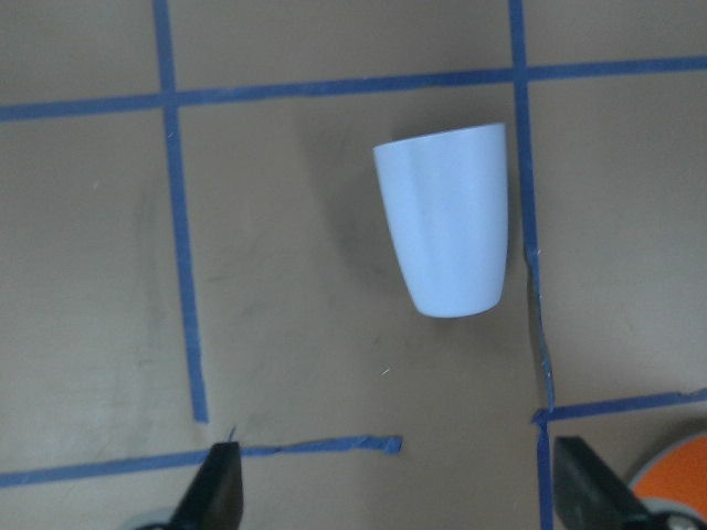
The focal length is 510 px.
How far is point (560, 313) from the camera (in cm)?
36.4
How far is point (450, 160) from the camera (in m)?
0.279
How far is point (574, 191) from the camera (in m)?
0.358
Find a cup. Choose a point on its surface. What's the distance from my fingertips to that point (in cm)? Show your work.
Where the fingertips would meet: pixel (393, 451), depth ~ 16.0 cm
Cup: pixel (443, 181), depth ~ 28.2 cm
Ahead = object depth - fingertip depth = 28.2 - 16.0 = 12.2 cm
Right of the fingertips ~ 3.7 cm
Down from the fingertips ~ -10.5 cm
Distance = sqrt(ahead**2 + right**2 + down**2) = sqrt(12.2**2 + 3.7**2 + (-10.5)**2) = 16.5 cm
